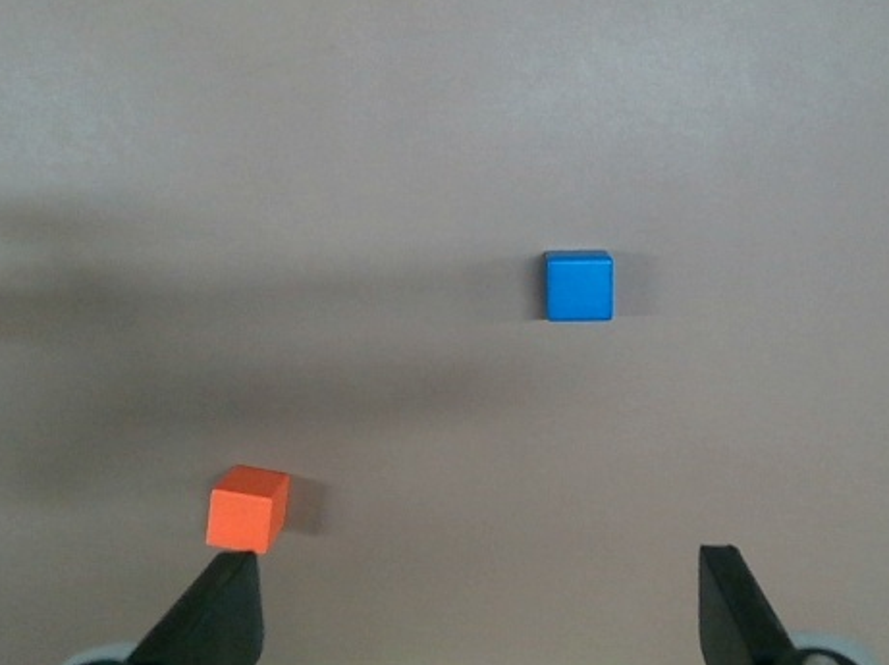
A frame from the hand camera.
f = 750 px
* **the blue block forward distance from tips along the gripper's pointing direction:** 16.0 inches
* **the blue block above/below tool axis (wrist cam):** 0.9 inches up
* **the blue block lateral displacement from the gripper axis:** 2.0 inches right
